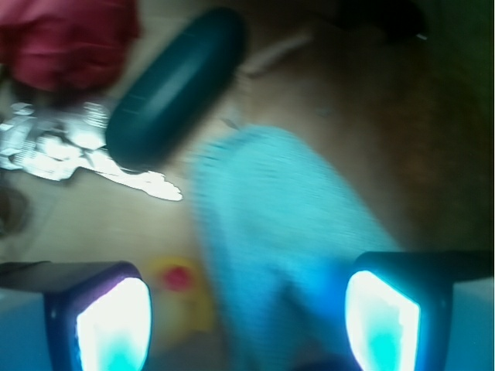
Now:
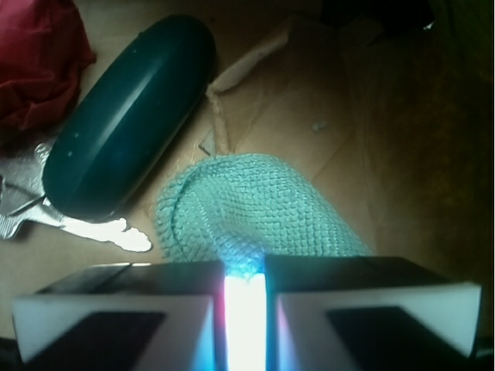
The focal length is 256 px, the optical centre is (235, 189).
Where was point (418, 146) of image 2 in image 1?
[401, 134]
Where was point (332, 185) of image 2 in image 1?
[331, 160]
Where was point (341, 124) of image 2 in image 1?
[342, 111]
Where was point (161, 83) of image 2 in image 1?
[210, 62]
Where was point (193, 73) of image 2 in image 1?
[234, 57]
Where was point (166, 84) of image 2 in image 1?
[214, 64]
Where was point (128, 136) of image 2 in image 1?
[183, 102]
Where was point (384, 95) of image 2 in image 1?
[378, 91]
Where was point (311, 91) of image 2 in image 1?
[321, 82]
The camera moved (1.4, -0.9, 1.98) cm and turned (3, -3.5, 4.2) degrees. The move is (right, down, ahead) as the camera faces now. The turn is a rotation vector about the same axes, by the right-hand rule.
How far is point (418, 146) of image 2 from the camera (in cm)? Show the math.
Same point in image 1: (401, 134)
Lens distortion: too large to triangulate
Depth ≈ 8.3 cm
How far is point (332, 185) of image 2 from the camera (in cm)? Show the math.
Same point in image 1: (331, 160)
Lens distortion: small
Without the rotation = (331, 160) rotated by (-3, 3.5, -4.2) degrees = (347, 165)
Shift in y = 165 - 185 = -20 px
Pixels from centre = 165 - 189 = -24 px
Depth = (focal length · move down - pixels from centre · move ahead) / shift = (256 · (-0.9) - (-24) · 1.98) / (-20) = (-230.4 - (-47.52)) / (-20) = -182.88 / (-20) = 9.1 cm
